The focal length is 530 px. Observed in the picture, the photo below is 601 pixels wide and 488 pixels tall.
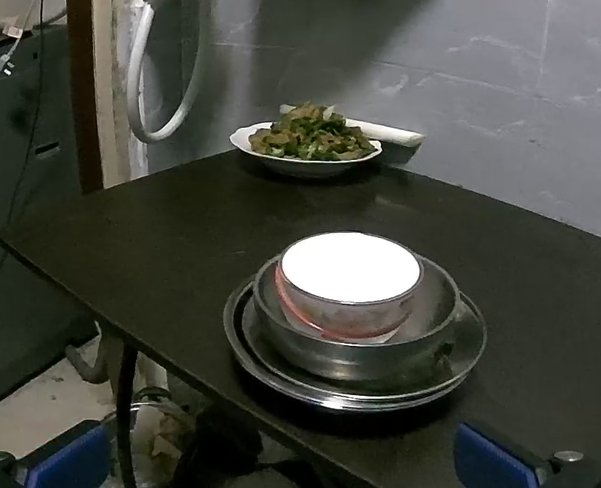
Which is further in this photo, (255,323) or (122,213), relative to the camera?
(122,213)

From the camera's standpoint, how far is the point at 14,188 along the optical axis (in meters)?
1.089

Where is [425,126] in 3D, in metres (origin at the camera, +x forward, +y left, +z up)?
(0.691, -0.168, 0.159)

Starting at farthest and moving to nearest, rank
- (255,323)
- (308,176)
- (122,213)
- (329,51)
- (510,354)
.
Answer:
(329,51) → (308,176) → (122,213) → (510,354) → (255,323)

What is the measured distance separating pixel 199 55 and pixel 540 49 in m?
0.527

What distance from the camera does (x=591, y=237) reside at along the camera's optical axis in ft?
1.889

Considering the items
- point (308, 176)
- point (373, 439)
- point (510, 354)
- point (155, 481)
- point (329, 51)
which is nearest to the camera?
point (373, 439)

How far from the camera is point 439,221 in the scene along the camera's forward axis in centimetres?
58.2

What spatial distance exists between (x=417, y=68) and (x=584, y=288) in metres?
0.359

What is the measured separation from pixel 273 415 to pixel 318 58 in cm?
58.6

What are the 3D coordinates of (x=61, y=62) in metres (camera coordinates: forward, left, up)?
(1.079, 0.539, 0.425)

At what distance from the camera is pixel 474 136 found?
65.3cm

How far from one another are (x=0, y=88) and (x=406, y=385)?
3.494 ft

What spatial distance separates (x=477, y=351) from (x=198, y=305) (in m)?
0.212

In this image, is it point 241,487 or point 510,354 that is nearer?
point 510,354

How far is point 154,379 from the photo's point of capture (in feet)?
3.580

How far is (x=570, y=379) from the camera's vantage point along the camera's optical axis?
0.349m

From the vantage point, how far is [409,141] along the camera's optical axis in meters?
0.695

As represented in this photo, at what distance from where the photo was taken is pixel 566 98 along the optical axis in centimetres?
56.2

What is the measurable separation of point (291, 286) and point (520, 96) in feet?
1.479

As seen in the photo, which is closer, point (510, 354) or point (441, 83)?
point (510, 354)

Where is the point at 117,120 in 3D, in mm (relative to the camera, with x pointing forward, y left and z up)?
(868, 314, 218)

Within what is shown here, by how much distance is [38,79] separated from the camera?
1046mm
